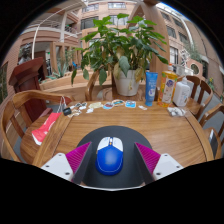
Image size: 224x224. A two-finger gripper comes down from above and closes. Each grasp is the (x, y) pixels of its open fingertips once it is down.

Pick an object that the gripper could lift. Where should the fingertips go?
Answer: [[59, 115], [75, 109]]

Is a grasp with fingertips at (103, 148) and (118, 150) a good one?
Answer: No

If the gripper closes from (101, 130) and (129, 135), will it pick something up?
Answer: No

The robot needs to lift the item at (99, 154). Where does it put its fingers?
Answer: [[94, 153], [127, 155]]

